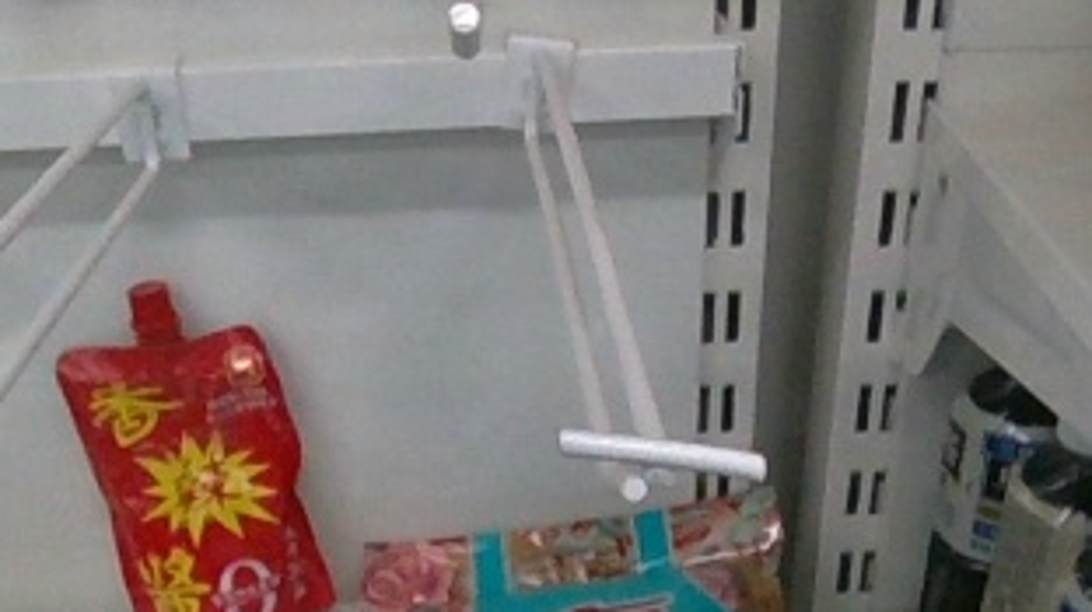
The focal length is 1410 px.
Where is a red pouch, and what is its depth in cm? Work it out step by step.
Location: (187, 424)
Opposite edges: (107, 496), (297, 433)
Span in pixels = √((297 − 107)² + (496 − 433)²) = 200 px
Actual span ≈ 9.0 cm
Distance from the camera = focal length × actual span / span in pixels = 1410 × 9.0 / 200 = 63.5 cm
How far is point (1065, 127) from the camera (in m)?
0.557
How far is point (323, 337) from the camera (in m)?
0.615
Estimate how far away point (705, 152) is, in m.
0.594
